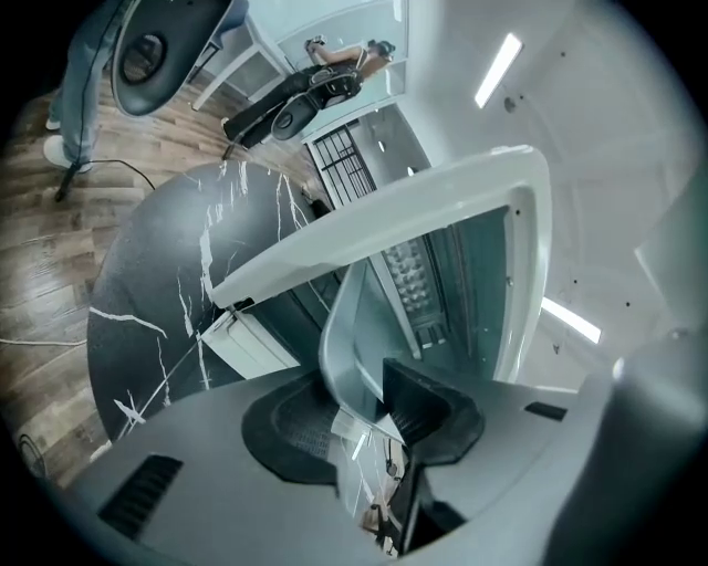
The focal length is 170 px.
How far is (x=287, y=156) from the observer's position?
1996 mm

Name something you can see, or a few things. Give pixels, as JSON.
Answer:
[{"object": "tray", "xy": [360, 322]}]

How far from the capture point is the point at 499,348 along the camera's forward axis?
133mm

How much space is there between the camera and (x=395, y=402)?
81 millimetres

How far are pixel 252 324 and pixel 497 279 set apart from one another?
210mm

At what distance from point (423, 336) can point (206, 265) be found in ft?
1.398

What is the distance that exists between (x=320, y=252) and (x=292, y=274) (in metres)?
0.024

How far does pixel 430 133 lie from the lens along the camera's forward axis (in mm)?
2389

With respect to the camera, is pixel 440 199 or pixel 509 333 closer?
pixel 440 199

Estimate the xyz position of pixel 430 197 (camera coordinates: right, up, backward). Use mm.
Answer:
(33, 38, -68)

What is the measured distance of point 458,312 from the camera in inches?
11.99

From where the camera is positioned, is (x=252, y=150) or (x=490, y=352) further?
(x=252, y=150)

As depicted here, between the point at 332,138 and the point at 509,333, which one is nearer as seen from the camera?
the point at 509,333

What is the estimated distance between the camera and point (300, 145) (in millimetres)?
2602

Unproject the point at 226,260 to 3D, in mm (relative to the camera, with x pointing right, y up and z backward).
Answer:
(-148, 23, -159)

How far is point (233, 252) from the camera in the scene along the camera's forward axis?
0.561 ft

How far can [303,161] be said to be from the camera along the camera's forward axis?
2503 mm

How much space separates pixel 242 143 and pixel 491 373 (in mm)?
2137
